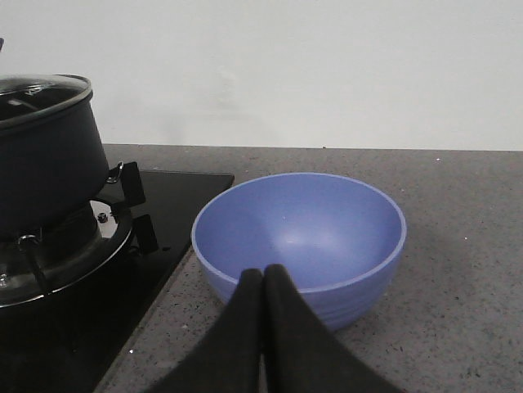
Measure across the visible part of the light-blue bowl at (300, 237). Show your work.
Real size ≈ 14.3 cm
Edge pixels: (197, 217), (396, 268)
Size in the image = √((396 − 197)² + (268 − 217)²) = 205 px
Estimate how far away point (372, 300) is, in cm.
24.6
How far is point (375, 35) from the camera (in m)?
0.50
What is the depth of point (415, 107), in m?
0.53
